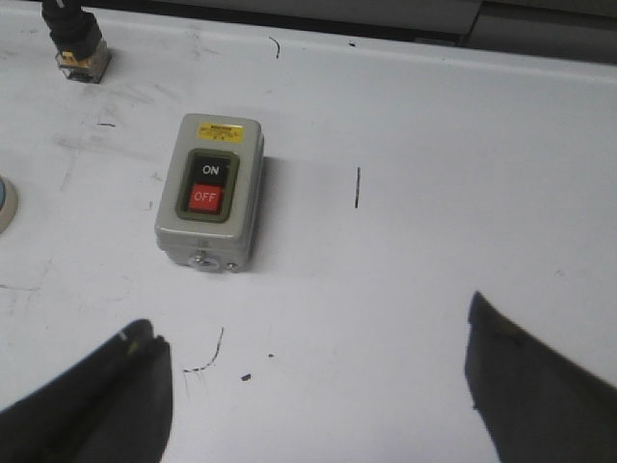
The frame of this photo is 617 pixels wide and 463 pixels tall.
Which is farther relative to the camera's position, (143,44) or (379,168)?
(143,44)

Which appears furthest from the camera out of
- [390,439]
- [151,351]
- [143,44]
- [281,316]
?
[143,44]

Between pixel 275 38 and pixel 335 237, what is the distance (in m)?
0.208

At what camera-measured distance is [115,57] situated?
0.418 m

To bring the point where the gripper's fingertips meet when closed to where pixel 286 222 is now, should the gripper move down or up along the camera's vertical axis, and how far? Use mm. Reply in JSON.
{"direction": "up", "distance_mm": 30}

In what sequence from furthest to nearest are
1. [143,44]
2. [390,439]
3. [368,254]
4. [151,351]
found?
[143,44] > [368,254] > [390,439] > [151,351]

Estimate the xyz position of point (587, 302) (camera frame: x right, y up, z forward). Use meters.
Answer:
(0.197, -0.057, 0.336)

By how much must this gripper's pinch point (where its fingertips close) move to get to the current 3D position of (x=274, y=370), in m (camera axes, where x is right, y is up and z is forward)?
(-0.023, -0.063, 0.185)

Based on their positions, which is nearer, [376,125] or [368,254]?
[368,254]

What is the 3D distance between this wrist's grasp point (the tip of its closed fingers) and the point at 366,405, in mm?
200

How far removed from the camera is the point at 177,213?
0.290 metres

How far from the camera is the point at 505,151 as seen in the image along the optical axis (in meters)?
0.394

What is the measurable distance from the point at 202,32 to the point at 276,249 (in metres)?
0.228

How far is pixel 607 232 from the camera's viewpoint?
1.190 feet

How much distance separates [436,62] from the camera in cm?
43.7

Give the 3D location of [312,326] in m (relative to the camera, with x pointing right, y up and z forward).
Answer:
(0.005, -0.071, 0.316)

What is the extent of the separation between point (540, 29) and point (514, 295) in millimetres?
253

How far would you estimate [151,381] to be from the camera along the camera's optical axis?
107 millimetres

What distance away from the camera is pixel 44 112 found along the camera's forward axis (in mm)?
387

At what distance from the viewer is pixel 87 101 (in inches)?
15.50

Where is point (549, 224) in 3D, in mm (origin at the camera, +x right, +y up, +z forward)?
(185, -3, 364)

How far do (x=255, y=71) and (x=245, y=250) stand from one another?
0.611 ft

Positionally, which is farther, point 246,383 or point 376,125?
point 376,125

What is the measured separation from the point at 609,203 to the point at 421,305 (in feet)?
0.592

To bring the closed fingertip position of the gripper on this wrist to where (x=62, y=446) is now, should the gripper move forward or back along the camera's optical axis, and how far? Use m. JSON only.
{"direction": "back", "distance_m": 0.044}

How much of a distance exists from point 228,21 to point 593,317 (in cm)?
38.9

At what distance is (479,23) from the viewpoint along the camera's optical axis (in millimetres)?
434
